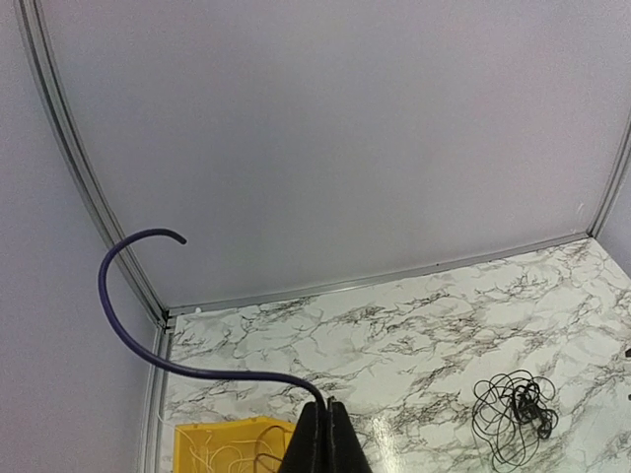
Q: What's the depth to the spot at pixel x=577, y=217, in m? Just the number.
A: 0.720
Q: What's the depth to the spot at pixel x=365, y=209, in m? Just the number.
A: 0.610
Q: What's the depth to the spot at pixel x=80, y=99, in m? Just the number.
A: 0.395
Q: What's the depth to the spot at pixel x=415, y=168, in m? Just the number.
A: 0.569
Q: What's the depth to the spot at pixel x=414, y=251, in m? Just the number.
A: 0.696
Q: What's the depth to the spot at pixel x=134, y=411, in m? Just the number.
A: 0.499
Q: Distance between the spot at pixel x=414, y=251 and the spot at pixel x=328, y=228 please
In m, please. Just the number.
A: 0.205
